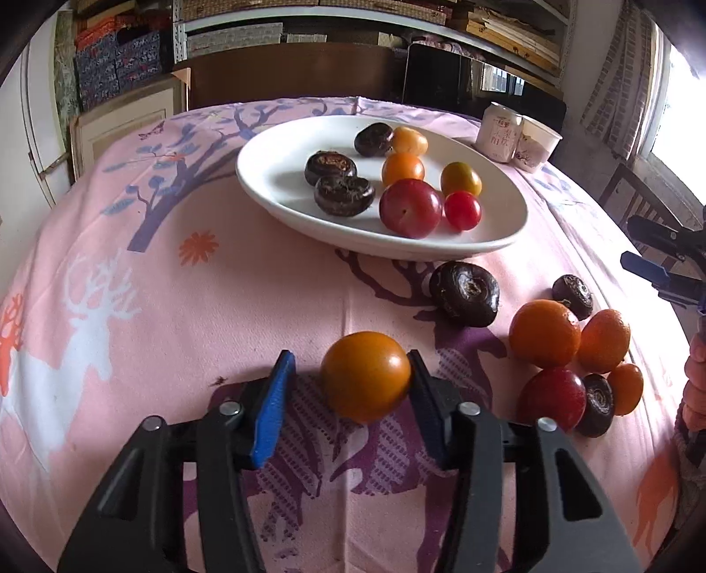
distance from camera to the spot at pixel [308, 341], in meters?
~0.134 meters

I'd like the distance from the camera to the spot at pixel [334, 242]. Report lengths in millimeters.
~144 millimeters

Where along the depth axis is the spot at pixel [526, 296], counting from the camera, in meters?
~0.170 meters

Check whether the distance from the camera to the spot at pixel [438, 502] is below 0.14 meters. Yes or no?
yes

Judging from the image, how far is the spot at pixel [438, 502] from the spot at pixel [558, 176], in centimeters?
~51.6 centimeters

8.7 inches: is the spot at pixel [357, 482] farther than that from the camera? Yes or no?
no

